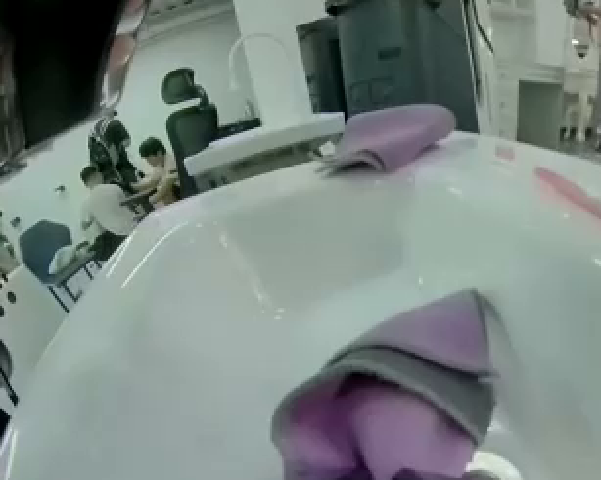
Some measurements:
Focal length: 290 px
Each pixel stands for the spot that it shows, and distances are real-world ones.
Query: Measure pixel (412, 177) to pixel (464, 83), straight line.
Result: 1.245 meters
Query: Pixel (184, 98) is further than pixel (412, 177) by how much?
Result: 1.313 meters
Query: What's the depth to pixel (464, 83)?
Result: 1.145 meters
